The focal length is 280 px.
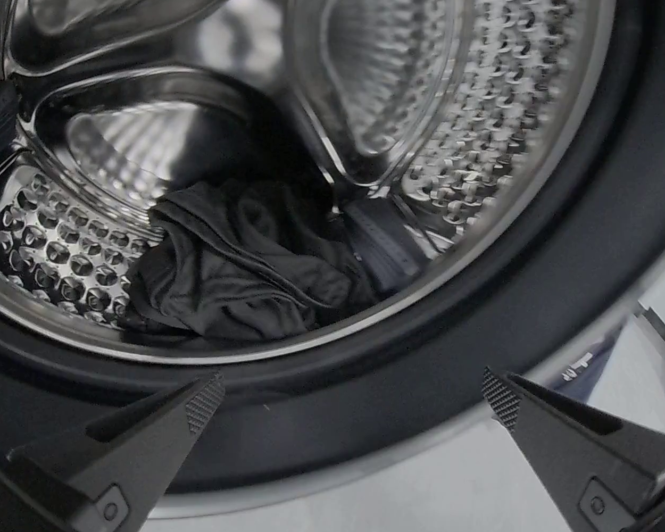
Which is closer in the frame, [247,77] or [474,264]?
[474,264]

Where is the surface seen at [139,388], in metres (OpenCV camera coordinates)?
(-0.100, 0.066, 0.123)

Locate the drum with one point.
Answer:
(370, 19)

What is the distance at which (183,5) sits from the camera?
153 millimetres

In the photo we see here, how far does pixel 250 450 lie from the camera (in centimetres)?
12.6

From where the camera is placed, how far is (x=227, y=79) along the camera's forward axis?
0.717 feet

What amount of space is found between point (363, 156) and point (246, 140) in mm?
148

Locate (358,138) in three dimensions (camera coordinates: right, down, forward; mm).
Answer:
(31, -156, 315)

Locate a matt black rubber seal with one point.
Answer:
(646,180)

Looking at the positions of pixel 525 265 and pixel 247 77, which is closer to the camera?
pixel 525 265

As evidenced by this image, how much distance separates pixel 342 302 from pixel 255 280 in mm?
60

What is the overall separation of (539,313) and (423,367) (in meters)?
0.07

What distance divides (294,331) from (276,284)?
0.107 feet

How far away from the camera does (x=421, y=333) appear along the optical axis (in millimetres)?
161

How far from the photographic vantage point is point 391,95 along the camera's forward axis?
0.937 ft

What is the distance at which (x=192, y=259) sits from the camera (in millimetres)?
171

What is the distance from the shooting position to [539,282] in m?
0.12

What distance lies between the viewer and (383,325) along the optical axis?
0.17 m

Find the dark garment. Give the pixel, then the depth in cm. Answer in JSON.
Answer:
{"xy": [240, 265], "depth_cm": 17.8}
